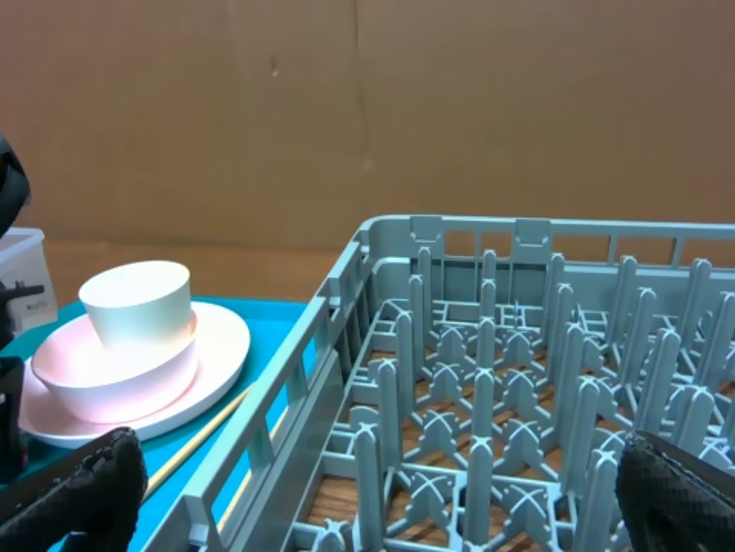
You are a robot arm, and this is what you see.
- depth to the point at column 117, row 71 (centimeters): 62.4
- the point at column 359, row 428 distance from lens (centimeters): 34.2
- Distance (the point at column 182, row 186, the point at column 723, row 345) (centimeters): 62.0
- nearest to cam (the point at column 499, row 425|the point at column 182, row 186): point at column 499, row 425
